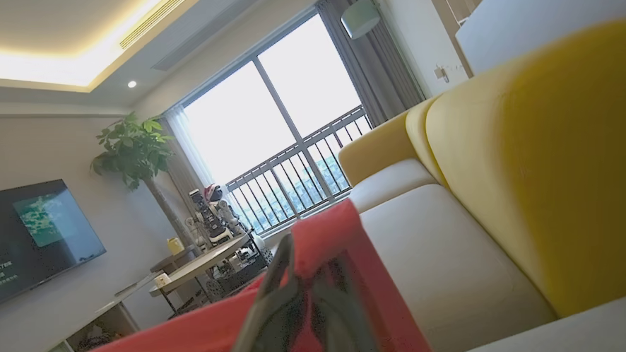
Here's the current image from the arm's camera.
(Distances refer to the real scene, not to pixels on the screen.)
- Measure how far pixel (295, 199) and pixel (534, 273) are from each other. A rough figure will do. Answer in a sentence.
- I get 3.8 meters.
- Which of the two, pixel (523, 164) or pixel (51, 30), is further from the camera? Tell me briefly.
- Probably pixel (51, 30).
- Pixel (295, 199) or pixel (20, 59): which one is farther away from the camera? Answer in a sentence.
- Pixel (295, 199) is the farther one.
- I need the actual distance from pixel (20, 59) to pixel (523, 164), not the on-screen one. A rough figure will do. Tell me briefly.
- Roughly 3.8 meters in a straight line.
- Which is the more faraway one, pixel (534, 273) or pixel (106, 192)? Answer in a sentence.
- Pixel (106, 192) is further away.
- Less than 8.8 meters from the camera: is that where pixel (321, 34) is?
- yes
